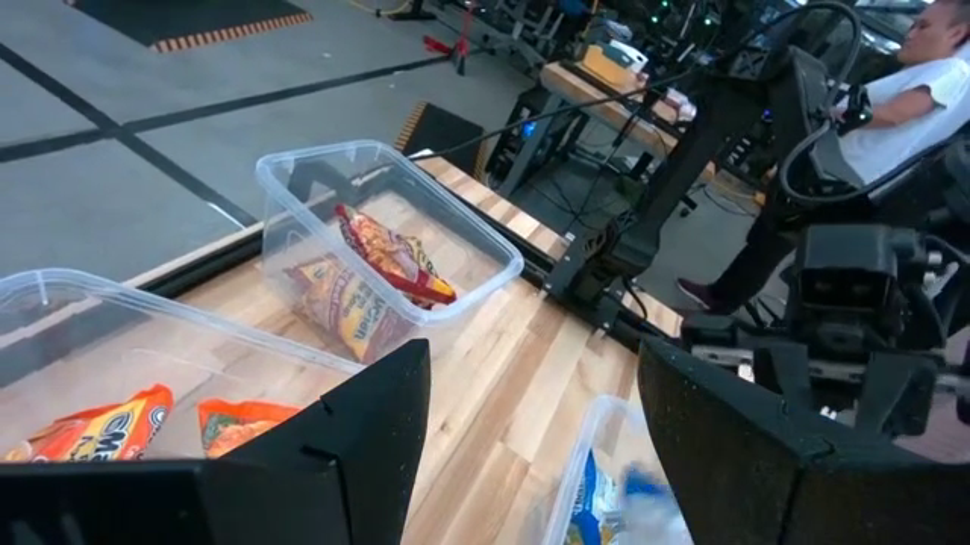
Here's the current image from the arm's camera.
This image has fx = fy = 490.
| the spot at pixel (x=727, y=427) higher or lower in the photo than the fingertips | lower |
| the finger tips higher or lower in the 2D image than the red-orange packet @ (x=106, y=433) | higher |
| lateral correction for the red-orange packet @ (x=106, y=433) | left |
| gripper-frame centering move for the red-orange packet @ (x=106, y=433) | 26.0 centimetres to the left, then 14.9 centimetres down |
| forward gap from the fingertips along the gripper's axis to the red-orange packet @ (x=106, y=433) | 16.5 centimetres |
